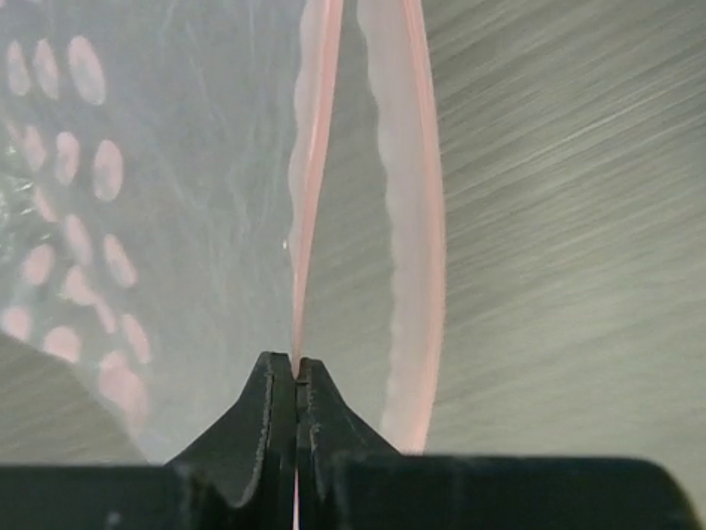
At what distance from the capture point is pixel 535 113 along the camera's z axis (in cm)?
29.1

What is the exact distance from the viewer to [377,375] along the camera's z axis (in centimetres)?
33.3

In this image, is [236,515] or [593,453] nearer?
[236,515]

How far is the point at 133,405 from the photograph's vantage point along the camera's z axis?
14.81 inches

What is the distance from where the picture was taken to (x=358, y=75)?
305 millimetres

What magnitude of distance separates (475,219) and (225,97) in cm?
15.2

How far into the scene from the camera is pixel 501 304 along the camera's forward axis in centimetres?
31.0

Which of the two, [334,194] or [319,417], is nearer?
[319,417]

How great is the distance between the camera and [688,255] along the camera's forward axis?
287 millimetres

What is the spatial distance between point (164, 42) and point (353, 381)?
22.0 cm

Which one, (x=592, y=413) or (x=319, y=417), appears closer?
(x=319, y=417)

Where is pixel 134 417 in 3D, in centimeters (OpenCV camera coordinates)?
(-14.7, 10.3, 37.7)

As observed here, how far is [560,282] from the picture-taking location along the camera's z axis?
11.88 inches

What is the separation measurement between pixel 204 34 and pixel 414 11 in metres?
0.114

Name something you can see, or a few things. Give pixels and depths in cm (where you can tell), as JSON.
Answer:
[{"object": "zipper", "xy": [317, 130]}, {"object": "dotted zip-top bag", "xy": [127, 160], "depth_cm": 34.6}]

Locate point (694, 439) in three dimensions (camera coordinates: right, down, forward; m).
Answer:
(0.171, 0.088, 0.300)

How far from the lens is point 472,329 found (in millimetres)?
316

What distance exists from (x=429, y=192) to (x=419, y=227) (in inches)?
0.73
